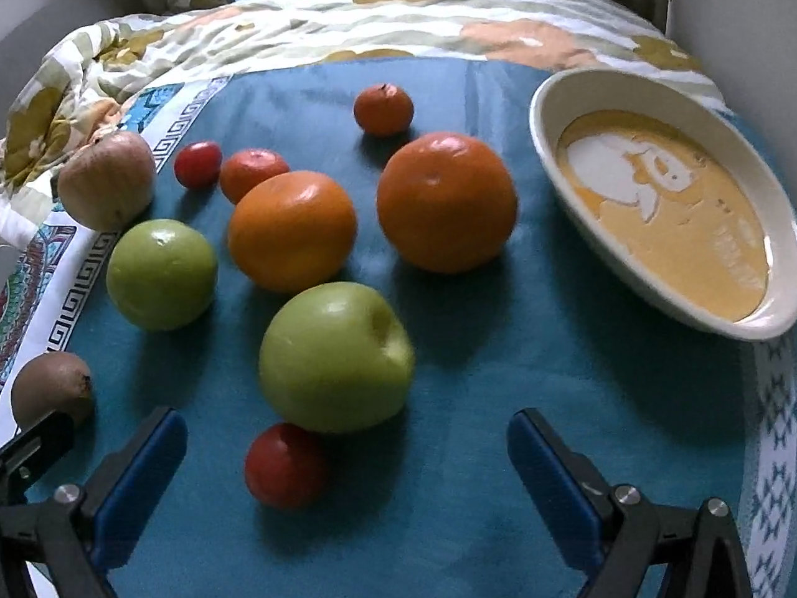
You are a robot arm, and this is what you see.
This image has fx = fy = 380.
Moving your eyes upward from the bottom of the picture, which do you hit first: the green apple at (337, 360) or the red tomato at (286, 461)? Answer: the red tomato
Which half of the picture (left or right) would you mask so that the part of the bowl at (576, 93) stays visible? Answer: left
